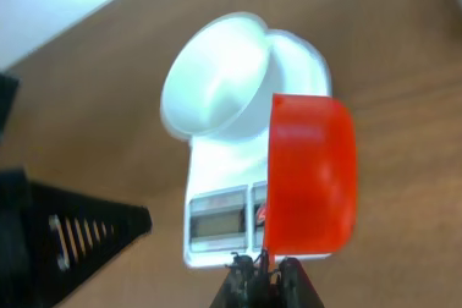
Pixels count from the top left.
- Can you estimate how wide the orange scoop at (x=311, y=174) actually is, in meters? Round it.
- 0.02 m
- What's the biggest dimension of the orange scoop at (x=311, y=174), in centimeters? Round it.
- 4 cm
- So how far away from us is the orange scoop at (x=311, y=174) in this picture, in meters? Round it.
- 0.09 m
